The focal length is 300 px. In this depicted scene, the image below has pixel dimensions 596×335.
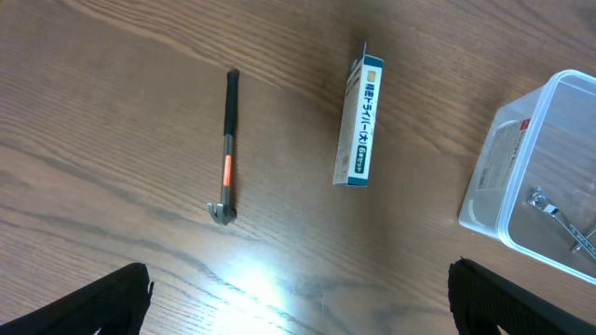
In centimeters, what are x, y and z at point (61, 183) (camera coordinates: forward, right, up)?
(36.4, -29.0, -1.9)

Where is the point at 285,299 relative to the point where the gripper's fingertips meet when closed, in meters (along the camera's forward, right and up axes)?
(0.266, -0.017, -0.124)

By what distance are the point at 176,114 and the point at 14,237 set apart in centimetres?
24.0

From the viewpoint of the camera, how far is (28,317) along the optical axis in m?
0.06

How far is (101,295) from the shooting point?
7.4 centimetres

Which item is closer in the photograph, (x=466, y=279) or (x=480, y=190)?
(x=466, y=279)

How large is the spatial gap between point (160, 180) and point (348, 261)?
24.9 centimetres

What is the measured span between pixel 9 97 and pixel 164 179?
21.8cm

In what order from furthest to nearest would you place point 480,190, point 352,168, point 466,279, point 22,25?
point 22,25 > point 480,190 > point 352,168 > point 466,279

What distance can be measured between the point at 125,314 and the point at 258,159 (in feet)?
0.96

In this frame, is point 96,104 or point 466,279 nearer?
point 466,279

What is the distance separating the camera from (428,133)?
15.10 inches

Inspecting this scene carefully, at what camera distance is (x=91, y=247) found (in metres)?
0.36

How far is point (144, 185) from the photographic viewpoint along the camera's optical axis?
1.204ft

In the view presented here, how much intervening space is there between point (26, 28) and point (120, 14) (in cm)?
11.7

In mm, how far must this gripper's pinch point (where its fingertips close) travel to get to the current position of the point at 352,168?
213

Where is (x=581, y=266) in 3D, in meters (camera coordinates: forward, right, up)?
(0.375, 0.352, -0.124)

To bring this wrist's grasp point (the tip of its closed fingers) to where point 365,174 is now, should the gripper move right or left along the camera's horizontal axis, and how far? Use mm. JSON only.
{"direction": "right", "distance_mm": 65}

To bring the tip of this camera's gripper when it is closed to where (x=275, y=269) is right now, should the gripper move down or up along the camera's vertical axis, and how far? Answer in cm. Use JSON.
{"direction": "down", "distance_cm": 8.9}

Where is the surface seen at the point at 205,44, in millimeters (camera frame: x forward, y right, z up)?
(384, -121, 158)

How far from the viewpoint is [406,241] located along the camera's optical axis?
372 mm

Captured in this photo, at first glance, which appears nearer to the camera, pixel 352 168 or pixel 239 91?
pixel 352 168

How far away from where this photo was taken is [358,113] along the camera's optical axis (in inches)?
11.95

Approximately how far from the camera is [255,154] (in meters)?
0.37

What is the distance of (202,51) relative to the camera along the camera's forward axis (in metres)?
0.38

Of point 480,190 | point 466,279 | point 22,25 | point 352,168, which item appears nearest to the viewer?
point 466,279

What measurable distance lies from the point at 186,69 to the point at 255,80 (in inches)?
3.47
